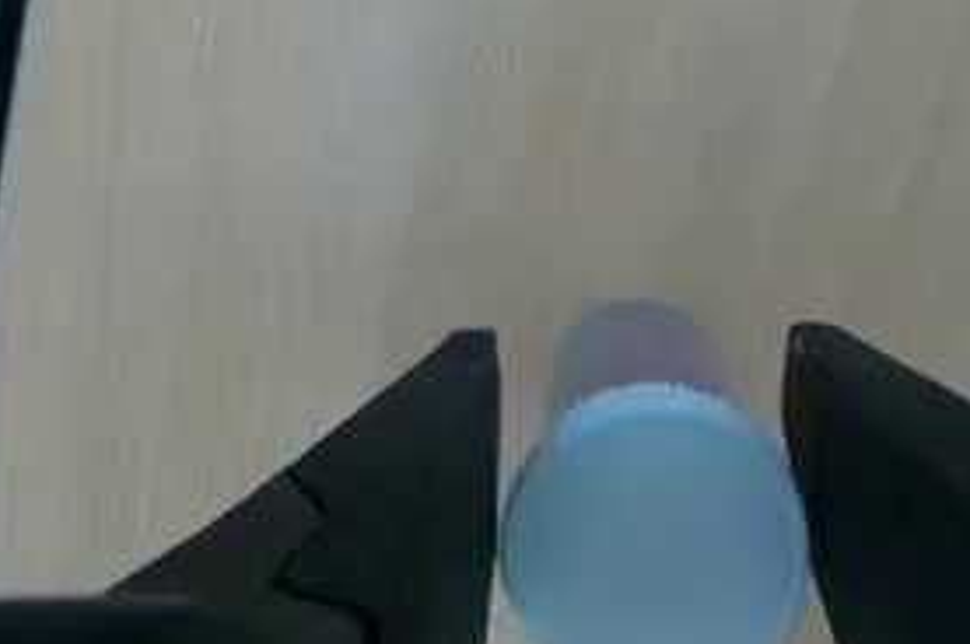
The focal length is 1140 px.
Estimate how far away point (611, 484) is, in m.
0.09
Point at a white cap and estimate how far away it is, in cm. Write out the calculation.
Position in the image: (653, 526)
Edge pixels: (502, 540), (803, 540)
Span in the image = 803 - 502 = 301 px
Actual span ≈ 2.5 cm
Depth = focal length × actual span / span in the image = 1140 × 2.5 / 301 = 9.5 cm
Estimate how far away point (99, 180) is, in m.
0.15
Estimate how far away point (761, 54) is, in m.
0.15
